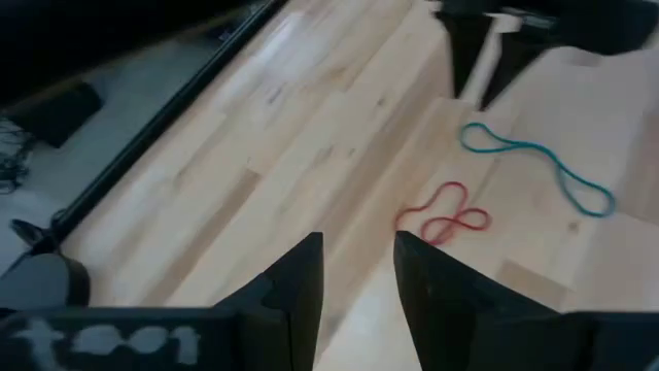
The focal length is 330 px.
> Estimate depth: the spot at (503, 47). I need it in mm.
About 251 millimeters from the camera.
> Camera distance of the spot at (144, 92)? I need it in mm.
Looks like 2436 millimeters.
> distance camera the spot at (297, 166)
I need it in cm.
It's 39.2 centimeters away.
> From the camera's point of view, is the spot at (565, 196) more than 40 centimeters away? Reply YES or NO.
NO.
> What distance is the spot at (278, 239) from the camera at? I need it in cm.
Roughly 34.8 centimeters.
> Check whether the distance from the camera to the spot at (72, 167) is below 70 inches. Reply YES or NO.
NO.
